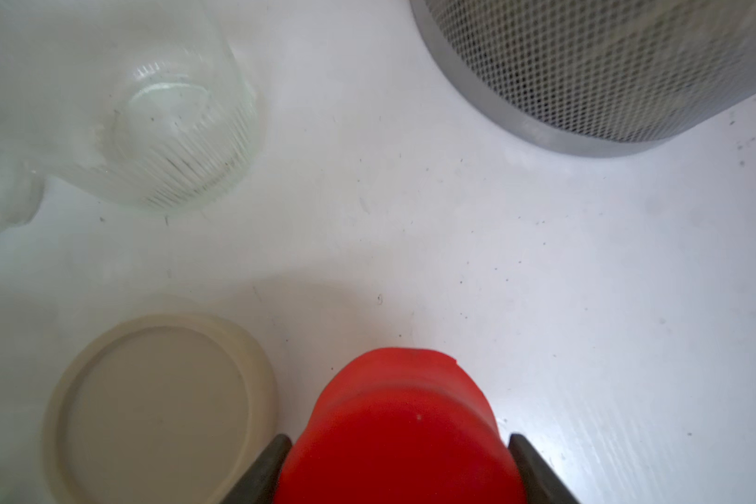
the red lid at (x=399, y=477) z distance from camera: 6.8cm
